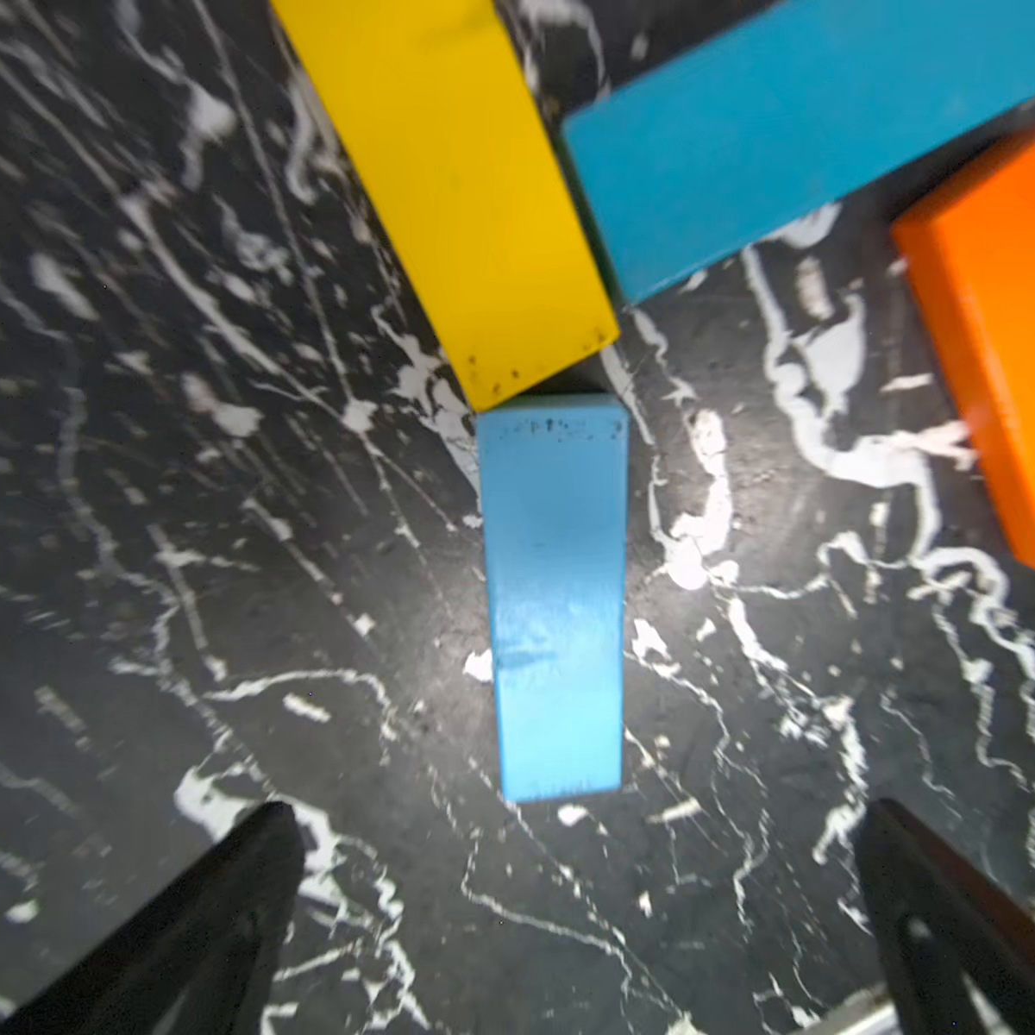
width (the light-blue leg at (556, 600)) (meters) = 0.028
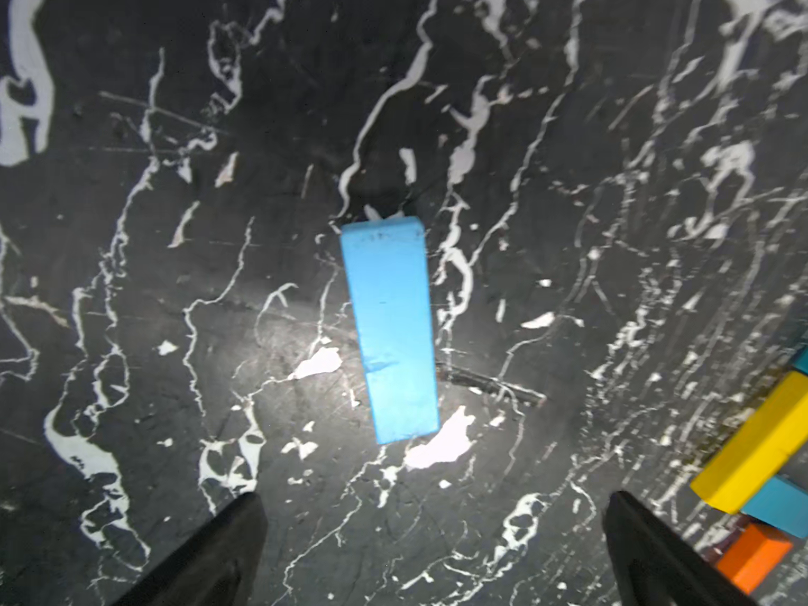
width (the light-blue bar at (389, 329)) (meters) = 0.029
